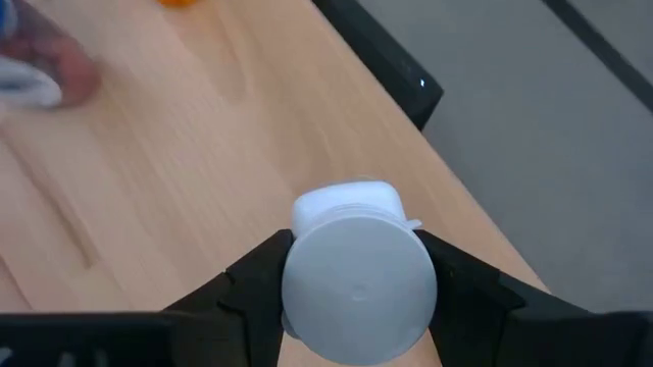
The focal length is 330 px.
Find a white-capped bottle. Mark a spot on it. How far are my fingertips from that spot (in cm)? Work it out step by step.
Where the fingertips would meet: pixel (356, 243), depth ≈ 10.9 cm
White-capped bottle: pixel (359, 274), depth ≈ 8.3 cm
Forward = object depth - fingertip depth = 8.3 - 10.9 = -2.6 cm
Right of the fingertips ≈ -0.2 cm
Down from the fingertips ≈ 0.4 cm
Total distance = √(forward² + right² + down²) = √((-2.6)² + (-0.2)² + 0.4²) = 2.6 cm
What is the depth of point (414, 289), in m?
0.083
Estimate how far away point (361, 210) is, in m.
0.088
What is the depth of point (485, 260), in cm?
18.8
